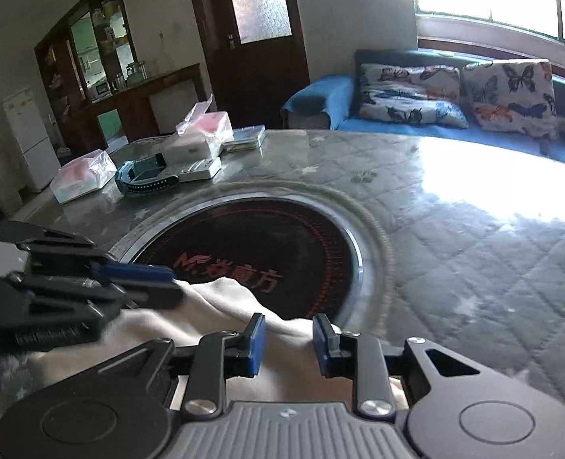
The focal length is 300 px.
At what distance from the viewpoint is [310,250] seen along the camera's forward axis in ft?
0.89

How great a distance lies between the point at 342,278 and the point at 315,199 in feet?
0.40

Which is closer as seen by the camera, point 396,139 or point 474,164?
point 474,164

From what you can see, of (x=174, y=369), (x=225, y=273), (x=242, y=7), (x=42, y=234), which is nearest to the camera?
(x=174, y=369)

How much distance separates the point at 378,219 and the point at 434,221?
0.06 m

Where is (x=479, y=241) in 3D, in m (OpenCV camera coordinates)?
(0.183, 0.008, 0.233)

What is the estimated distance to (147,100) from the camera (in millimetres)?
2219

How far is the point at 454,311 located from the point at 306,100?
126.0 centimetres

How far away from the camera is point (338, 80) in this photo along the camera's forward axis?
5.020ft

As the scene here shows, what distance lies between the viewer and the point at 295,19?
5.811 feet

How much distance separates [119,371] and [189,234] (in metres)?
0.27

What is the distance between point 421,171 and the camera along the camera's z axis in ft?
1.13

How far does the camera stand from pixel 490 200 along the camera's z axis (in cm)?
27.7

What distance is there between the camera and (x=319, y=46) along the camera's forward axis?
177.2 cm

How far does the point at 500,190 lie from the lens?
29.0cm

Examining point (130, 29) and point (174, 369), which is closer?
point (174, 369)

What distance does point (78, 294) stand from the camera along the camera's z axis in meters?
0.13

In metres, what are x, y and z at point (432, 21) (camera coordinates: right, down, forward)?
(1.167, -1.687, 1.711)

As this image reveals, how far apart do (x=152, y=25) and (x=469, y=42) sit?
2638 mm

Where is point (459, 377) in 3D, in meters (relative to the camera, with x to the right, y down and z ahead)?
(0.045, 0.037, 0.059)

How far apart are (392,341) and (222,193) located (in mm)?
280

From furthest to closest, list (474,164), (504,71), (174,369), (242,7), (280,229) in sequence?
1. (242,7)
2. (504,71)
3. (474,164)
4. (280,229)
5. (174,369)

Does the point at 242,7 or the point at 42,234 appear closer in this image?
the point at 42,234
